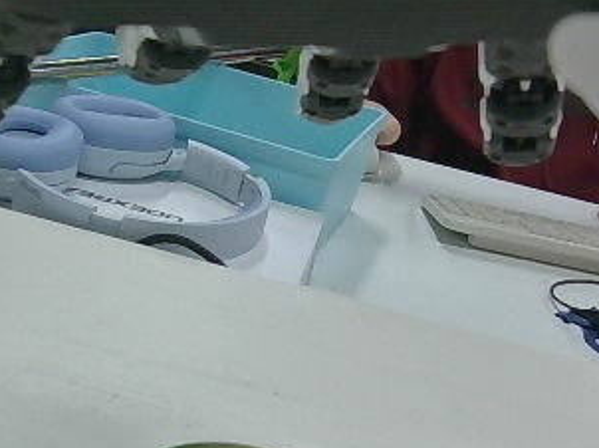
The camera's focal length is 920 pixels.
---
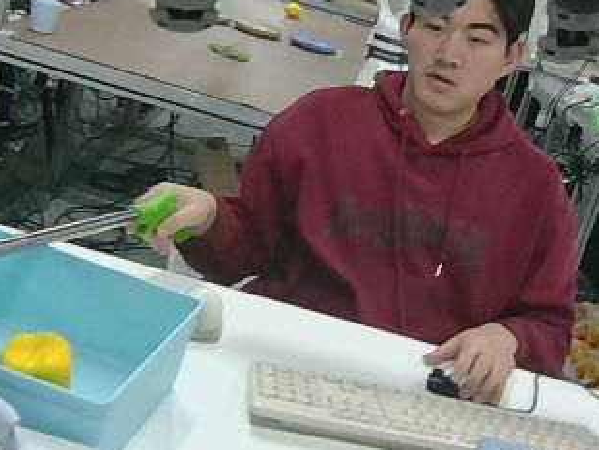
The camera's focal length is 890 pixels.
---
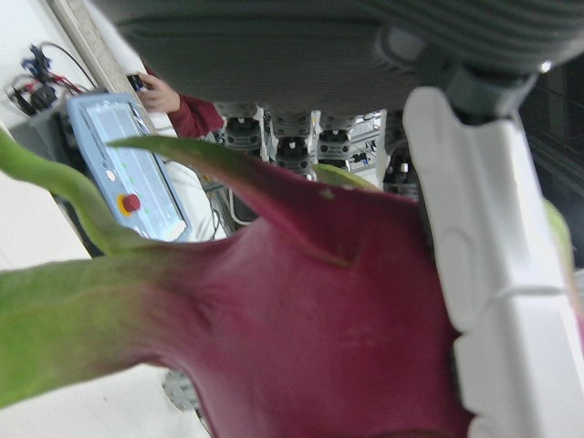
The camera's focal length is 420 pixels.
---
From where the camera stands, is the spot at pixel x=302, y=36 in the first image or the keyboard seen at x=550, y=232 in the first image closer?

The spot at pixel x=302, y=36 in the first image

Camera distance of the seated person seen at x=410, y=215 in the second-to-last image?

1380 mm

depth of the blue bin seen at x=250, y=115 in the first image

921 mm

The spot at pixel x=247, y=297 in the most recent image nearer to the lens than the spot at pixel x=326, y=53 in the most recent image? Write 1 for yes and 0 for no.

0

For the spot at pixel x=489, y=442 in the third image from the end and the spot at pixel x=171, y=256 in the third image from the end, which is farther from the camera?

The spot at pixel x=171, y=256 in the third image from the end

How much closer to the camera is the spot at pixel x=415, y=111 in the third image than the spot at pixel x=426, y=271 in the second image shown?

1314 mm

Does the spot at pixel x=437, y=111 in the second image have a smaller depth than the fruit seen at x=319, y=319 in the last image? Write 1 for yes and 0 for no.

0

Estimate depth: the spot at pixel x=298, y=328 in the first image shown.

468 mm

